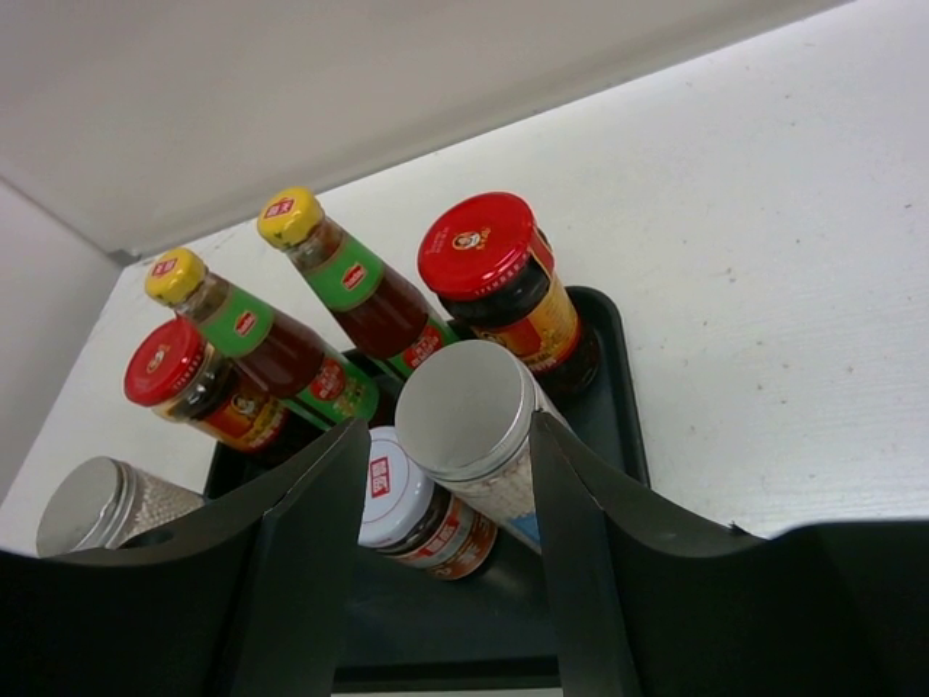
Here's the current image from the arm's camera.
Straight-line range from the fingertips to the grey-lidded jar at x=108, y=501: 237 mm.
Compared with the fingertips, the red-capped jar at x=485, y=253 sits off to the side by 15 mm right.
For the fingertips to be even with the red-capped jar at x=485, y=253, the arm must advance 138 mm.
